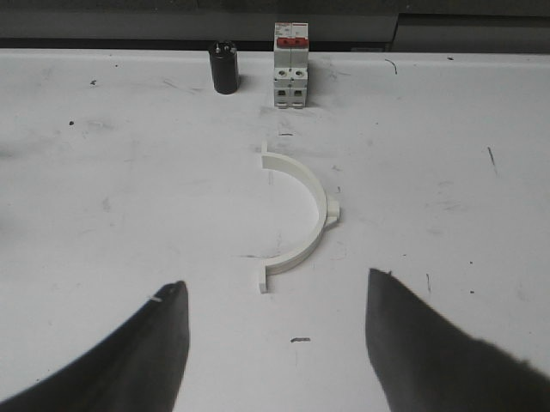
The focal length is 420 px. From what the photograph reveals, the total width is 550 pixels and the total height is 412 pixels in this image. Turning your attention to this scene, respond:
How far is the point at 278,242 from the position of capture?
0.382m

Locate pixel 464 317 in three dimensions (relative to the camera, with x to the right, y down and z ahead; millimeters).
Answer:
(154, 97, 342)

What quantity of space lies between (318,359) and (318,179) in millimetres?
158

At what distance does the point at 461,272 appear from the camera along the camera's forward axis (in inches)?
14.30

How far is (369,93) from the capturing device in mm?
483

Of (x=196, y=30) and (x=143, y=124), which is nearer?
(x=143, y=124)

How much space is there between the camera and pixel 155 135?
45.3 cm

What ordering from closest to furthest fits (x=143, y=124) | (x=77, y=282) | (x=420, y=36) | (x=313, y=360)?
(x=313, y=360) < (x=77, y=282) < (x=143, y=124) < (x=420, y=36)

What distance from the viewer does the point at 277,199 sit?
1.335ft

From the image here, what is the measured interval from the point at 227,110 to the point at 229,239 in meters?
0.162

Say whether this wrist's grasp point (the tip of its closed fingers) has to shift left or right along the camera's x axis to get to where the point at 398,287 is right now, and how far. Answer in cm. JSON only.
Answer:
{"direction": "right", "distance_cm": 2.7}

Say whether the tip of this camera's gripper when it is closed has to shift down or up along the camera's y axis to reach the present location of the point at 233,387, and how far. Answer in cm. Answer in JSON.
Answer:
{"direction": "down", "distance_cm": 11.0}

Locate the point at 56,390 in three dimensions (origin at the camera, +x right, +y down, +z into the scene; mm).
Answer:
(-34, 31, 67)

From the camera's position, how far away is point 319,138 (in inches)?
17.63

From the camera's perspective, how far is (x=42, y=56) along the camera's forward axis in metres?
0.524

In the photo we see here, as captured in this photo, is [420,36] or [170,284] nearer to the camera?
[170,284]

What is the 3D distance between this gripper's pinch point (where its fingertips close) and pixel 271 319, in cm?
23.6

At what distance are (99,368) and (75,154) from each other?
411mm

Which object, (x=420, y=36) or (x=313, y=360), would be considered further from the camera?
(x=420, y=36)

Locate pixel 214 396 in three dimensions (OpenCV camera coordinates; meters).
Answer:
(-0.043, 0.147, 0.312)

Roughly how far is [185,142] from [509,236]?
325 mm

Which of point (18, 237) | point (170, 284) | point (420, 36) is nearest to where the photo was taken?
point (170, 284)

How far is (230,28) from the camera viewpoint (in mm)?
513

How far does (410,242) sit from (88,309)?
28.0 centimetres

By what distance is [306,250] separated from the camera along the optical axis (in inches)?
14.27

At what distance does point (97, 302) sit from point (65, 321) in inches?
1.06

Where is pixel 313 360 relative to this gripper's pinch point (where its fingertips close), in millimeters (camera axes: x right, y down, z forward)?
(28, 94, 209)
